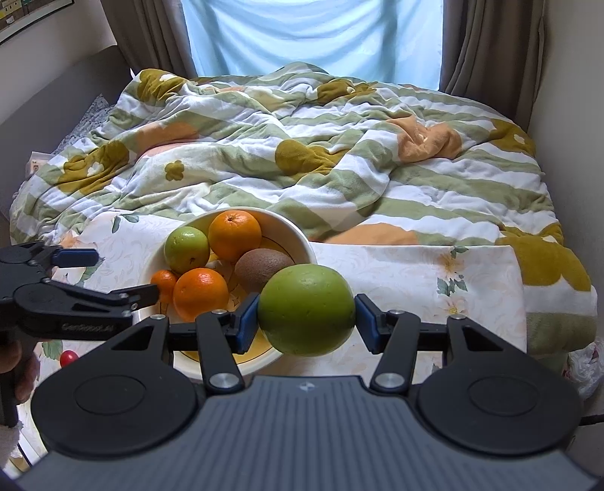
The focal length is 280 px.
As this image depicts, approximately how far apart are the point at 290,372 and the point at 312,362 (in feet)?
0.073

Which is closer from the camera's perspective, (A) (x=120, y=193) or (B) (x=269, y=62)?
(A) (x=120, y=193)

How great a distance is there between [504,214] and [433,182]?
0.195 meters

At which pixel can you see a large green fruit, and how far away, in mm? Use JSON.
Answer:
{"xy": [307, 310], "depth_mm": 112}

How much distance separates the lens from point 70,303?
124 millimetres

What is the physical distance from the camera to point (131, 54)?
3.646 feet

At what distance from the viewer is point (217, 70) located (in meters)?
1.342

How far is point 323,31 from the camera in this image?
1.074 metres

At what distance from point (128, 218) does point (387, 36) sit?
1.264 meters

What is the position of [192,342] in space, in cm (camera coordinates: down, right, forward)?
(3.8, -3.9, 8.6)

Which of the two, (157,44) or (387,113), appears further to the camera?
(157,44)

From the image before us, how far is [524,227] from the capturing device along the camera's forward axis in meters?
0.495

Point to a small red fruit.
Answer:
(69, 357)

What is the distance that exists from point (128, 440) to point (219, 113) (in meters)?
0.916

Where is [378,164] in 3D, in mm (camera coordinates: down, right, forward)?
(-156, 166, 620)

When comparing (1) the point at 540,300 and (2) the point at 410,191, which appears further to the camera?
(2) the point at 410,191

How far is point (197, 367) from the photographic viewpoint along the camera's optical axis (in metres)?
0.194

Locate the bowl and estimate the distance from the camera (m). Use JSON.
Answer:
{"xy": [298, 236], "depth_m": 0.282}

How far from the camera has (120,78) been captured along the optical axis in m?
1.154

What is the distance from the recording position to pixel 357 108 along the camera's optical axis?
84.3 cm
